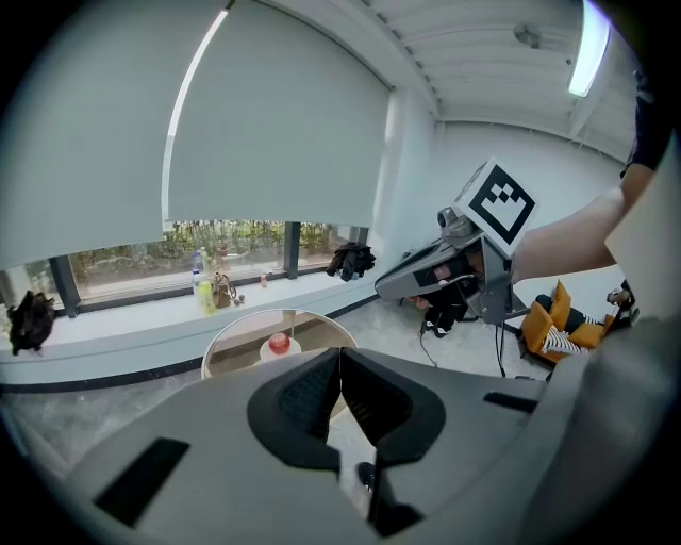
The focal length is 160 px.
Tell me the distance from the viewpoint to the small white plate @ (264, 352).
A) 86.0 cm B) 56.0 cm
B) 56.0 cm
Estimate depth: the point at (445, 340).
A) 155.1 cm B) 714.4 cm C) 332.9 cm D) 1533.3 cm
A) 155.1 cm
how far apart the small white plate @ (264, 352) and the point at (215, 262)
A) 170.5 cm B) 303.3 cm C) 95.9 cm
C) 95.9 cm
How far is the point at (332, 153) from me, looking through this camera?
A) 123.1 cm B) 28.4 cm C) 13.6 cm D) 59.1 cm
A) 123.1 cm
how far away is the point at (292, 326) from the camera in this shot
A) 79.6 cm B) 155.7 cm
A) 79.6 cm
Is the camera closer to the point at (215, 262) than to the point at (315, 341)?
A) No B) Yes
A) No
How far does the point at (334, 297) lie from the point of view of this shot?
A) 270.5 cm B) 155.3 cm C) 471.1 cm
B) 155.3 cm
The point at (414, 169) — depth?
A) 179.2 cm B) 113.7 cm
A) 179.2 cm
